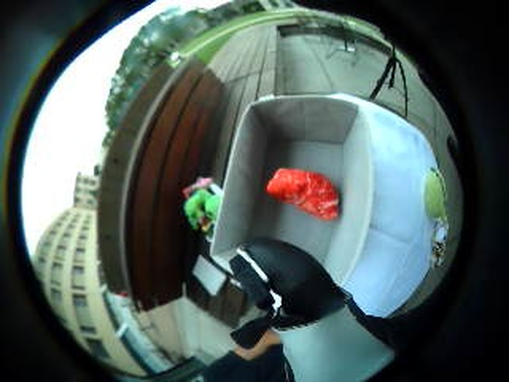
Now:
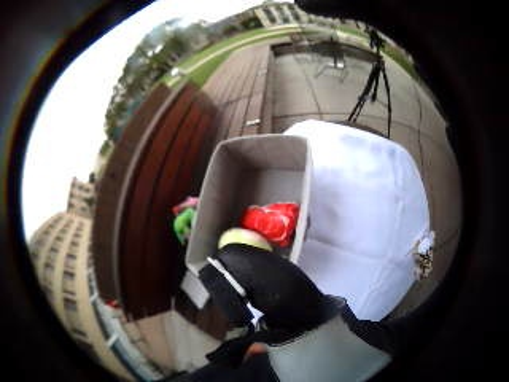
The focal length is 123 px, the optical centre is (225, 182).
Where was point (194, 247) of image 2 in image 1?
[220, 234]
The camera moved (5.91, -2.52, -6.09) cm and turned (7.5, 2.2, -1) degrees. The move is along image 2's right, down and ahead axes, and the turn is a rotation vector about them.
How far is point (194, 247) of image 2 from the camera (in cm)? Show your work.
Match in image 1: (220, 234)
Lens distortion: too large to triangulate
Depth ≈ 31.6 cm
